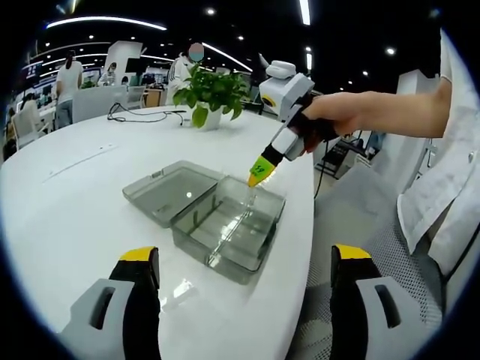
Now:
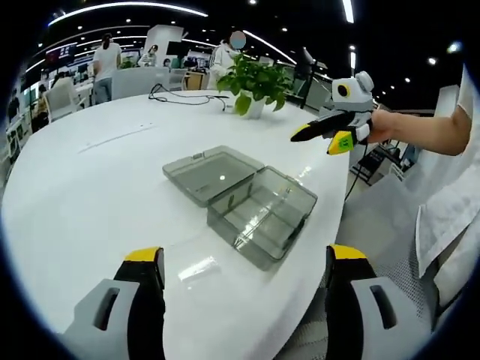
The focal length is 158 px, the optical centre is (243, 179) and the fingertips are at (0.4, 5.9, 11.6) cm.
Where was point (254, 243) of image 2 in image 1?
[227, 258]
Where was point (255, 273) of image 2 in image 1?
[233, 289]
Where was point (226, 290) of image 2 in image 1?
[208, 312]
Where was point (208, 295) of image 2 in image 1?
[190, 319]
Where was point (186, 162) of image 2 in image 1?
[146, 182]
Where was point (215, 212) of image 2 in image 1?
[180, 231]
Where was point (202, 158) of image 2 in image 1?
[162, 176]
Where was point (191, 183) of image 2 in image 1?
[152, 204]
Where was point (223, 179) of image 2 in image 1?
[190, 196]
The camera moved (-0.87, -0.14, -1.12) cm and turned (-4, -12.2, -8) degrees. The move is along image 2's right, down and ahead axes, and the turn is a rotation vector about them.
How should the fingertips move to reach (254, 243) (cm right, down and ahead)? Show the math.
In image 1: (227, 258)
Lens distortion: small
Without the rotation = (227, 258) rotated by (4, 12.2, 8) degrees = (251, 244)
Disparity in x = 251 - 254 = -3 px, too small to triangulate
Estimated depth ≈ 16.5 cm
Right of the camera ≈ 1.3 cm
Down from the camera ≈ 7.1 cm
Offset = (right, down, depth) - fingertips = (1.3, 7.1, 16.5) - (0.4, 5.9, 11.6) = (0.9, 1.2, 4.9) cm
Between the fingers? no
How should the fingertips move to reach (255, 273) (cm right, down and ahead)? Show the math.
In image 1: (233, 289)
Lens distortion: too large to triangulate
Estimated depth ≈ 17.7 cm
Right of the camera ≈ 1.5 cm
Down from the camera ≈ 12.1 cm
Offset = (right, down, depth) - fingertips = (1.5, 12.1, 17.7) - (0.4, 5.9, 11.6) = (1.1, 6.2, 6.1) cm
Between the fingers? no
